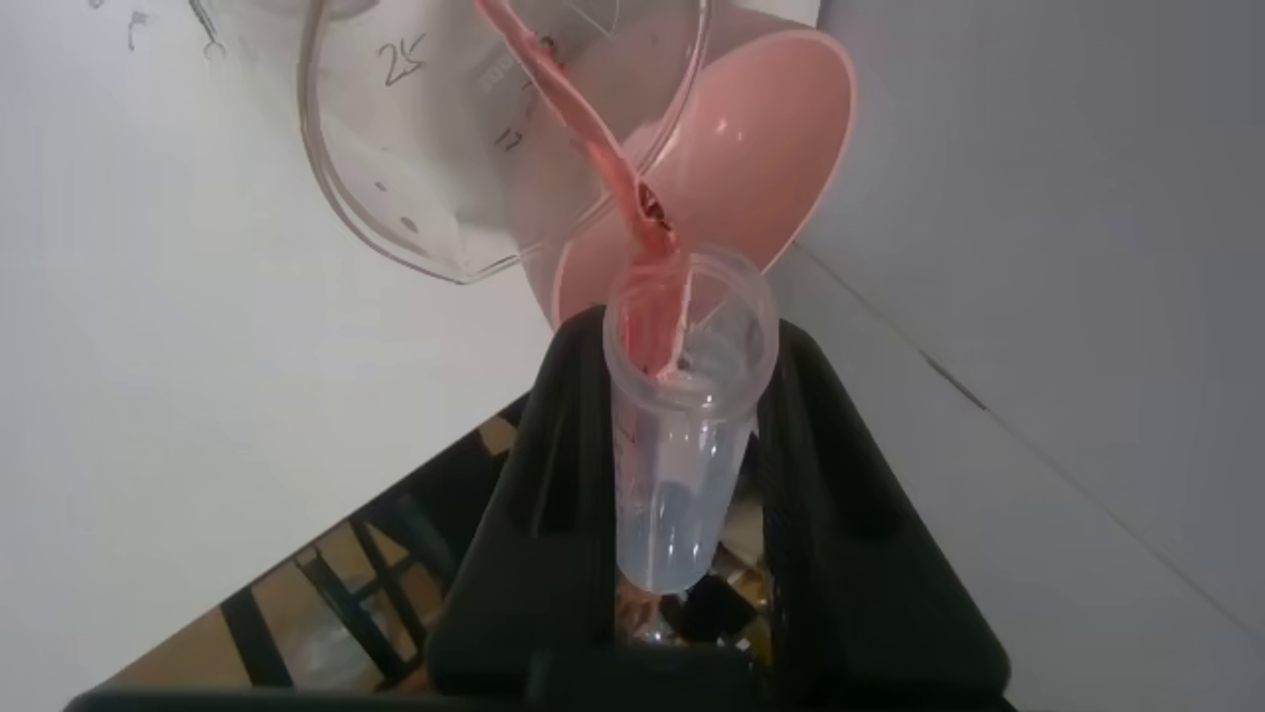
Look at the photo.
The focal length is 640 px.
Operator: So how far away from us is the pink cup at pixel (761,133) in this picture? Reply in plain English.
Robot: The pink cup at pixel (761,133) lies at roughly 282 millimeters from the camera.
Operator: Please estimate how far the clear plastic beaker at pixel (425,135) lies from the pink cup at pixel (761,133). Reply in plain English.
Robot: The distance from the clear plastic beaker at pixel (425,135) to the pink cup at pixel (761,133) is 143 millimeters.
